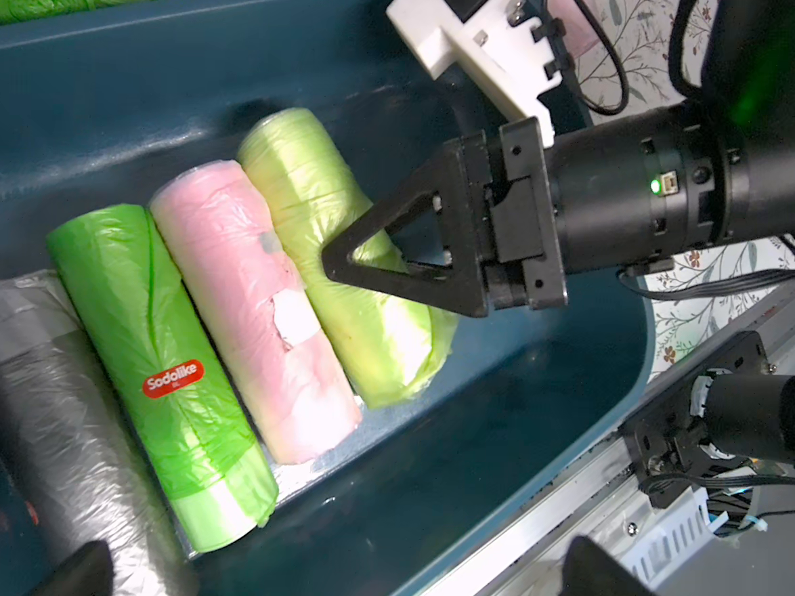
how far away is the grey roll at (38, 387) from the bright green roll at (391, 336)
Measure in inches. Around 5.8 in.
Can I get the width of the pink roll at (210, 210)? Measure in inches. Around 1.8 in.
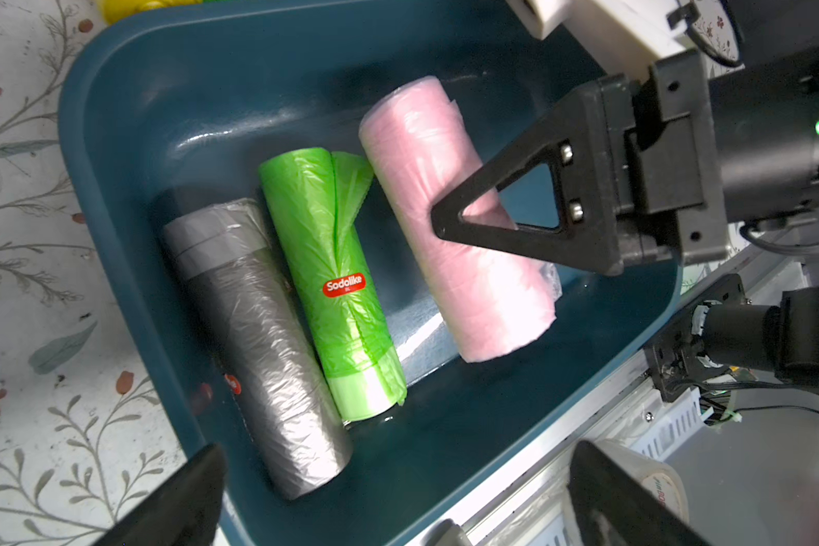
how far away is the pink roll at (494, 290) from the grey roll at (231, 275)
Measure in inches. Around 5.0 in.
